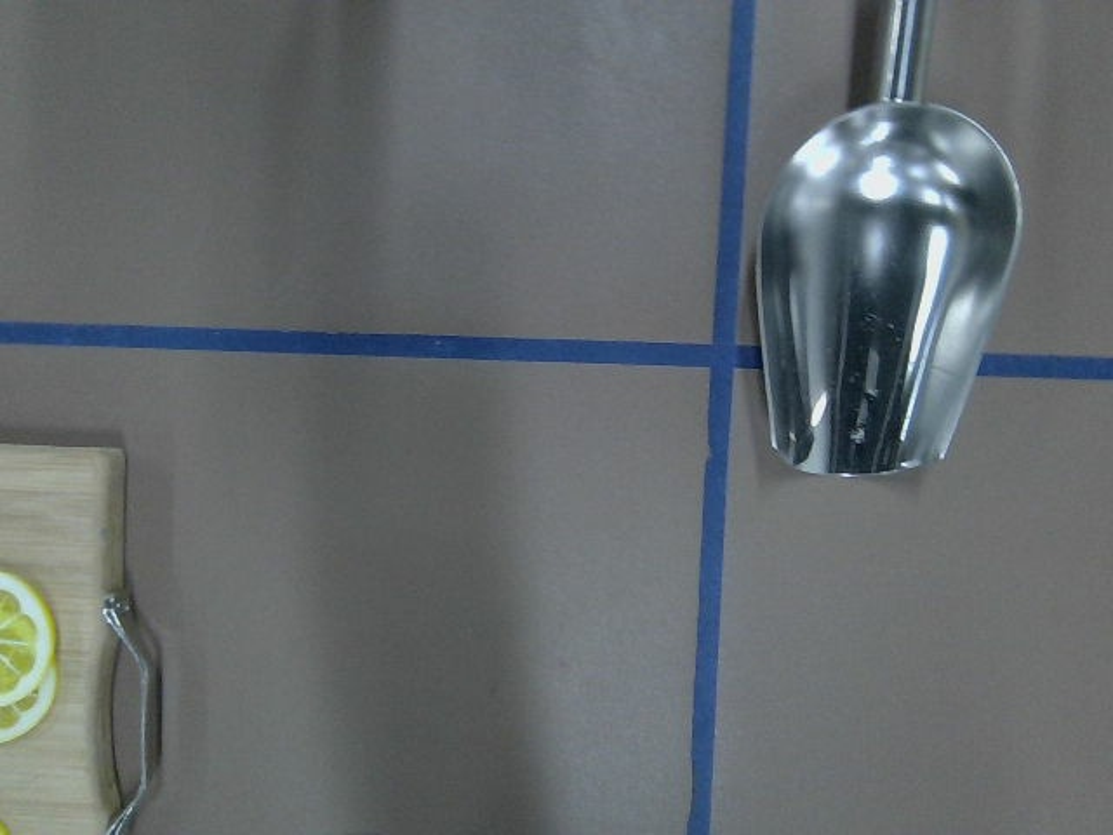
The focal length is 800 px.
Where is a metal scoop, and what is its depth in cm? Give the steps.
Position in the image: (884, 296)
Opposite edges: (807, 473), (936, 105)
Size in the image = sqrt((936 - 807)^2 + (473 - 105)^2) = 390 px
True size: about 15.6 cm
Distance from the camera = focal length * true size / size in the image = 800 * 15.6 / 390 = 32.0 cm
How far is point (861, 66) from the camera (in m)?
0.34
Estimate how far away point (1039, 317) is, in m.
0.34
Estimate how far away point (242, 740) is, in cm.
36.7
